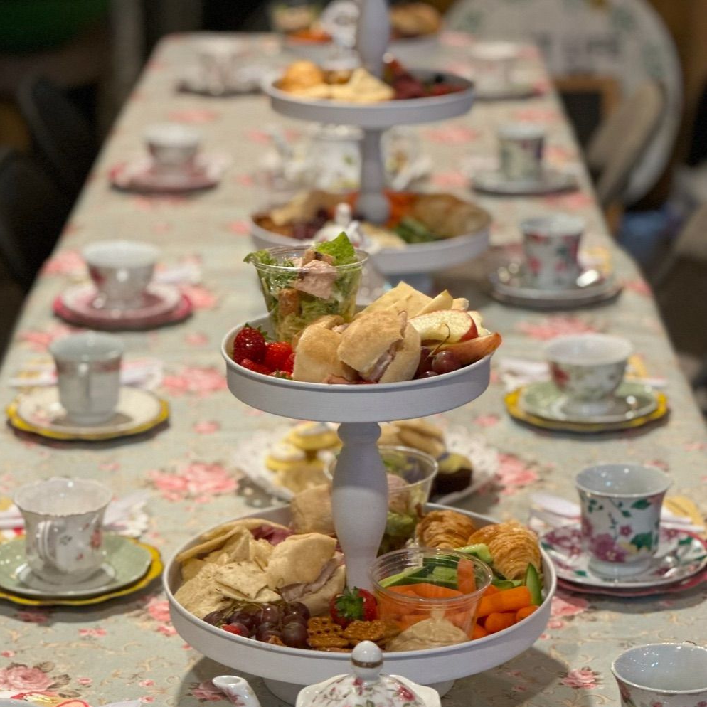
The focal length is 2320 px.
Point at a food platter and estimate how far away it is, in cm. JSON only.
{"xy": [329, 664], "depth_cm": 176.4}
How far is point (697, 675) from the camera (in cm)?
173.2
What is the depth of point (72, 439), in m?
2.364
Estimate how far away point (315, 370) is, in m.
1.767
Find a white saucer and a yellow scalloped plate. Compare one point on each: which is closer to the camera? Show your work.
White saucer: at (114, 427), depth ≈ 237.4 cm
Yellow scalloped plate: at (75, 602), depth ≈ 201.6 cm
Compare the depths: 201.6 < 237.4
Closer: yellow scalloped plate
